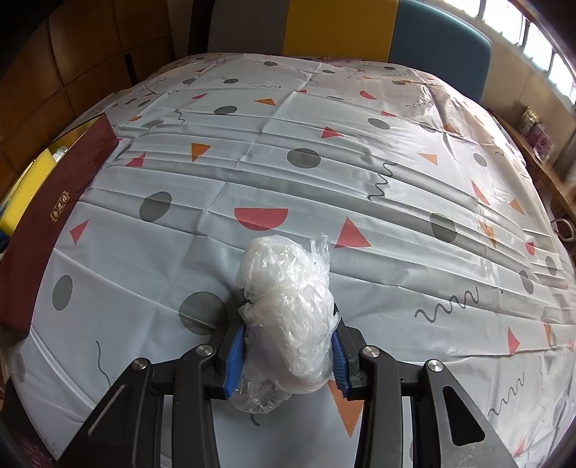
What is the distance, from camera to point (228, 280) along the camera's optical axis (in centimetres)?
13.0

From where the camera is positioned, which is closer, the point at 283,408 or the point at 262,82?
the point at 283,408

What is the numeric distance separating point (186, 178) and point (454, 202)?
258mm

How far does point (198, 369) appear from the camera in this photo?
6.6 cm

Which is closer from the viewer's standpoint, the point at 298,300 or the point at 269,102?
the point at 298,300

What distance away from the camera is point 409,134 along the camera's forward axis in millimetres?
233

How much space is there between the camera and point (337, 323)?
0.310 feet

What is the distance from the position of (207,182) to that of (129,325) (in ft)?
0.412

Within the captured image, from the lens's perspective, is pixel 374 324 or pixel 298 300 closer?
pixel 298 300

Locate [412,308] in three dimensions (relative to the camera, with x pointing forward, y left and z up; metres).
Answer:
(0.124, -0.082, -0.037)

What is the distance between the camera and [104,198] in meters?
0.159

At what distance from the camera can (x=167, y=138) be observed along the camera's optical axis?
206 mm

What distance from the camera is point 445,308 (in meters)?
0.123

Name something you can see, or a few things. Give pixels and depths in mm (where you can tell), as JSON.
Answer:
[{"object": "bed", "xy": [360, 180], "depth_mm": 178}, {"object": "crumpled clear plastic bag", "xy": [288, 306]}]

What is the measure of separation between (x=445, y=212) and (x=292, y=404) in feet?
0.651

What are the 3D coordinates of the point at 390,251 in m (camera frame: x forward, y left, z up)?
(0.144, -0.073, 0.000)

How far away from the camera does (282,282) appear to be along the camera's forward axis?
95 millimetres

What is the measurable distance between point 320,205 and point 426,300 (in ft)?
0.339
